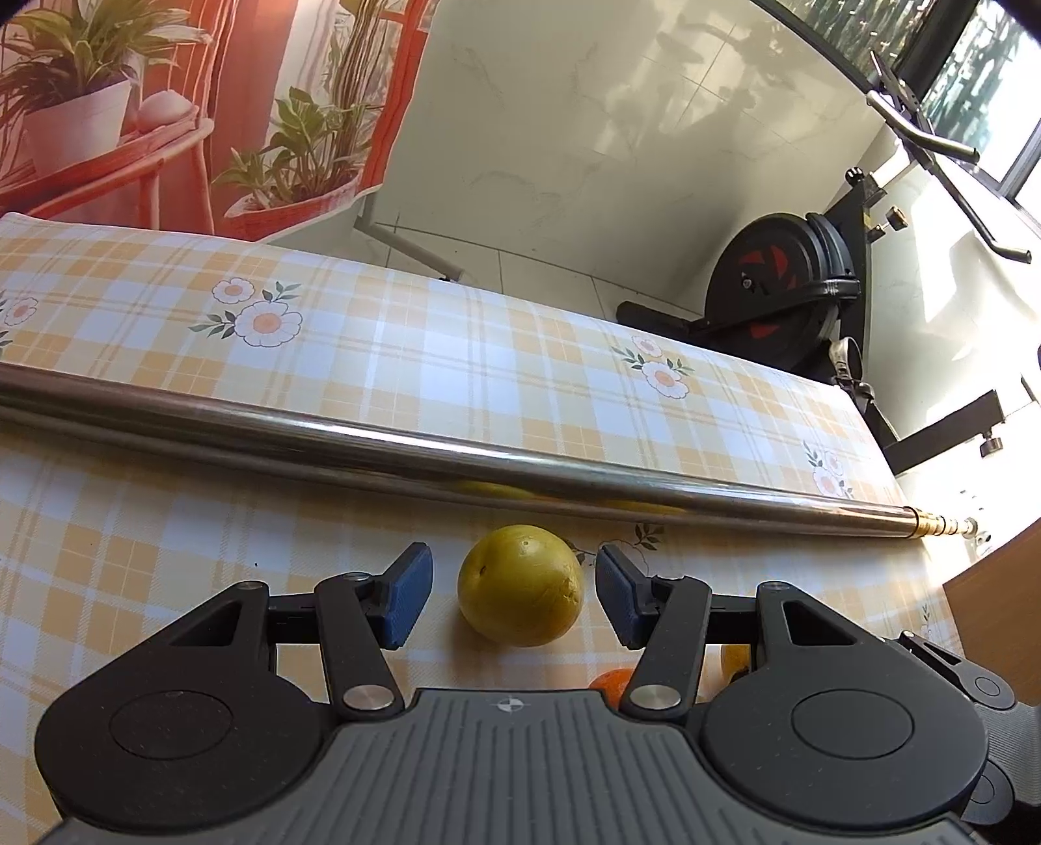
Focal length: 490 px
**Estimate the distance that separates the lemon @ (518, 585) and the exercise bike @ (789, 288). (Unit: millimetres) Leave out the unit.**
1109

**Find the depth of the exercise bike @ (789, 288). (Unit: millimetres) Leave out the unit.**
966

**94 mm: is the lemon @ (518, 585) wider than that? (Y/N)**
N

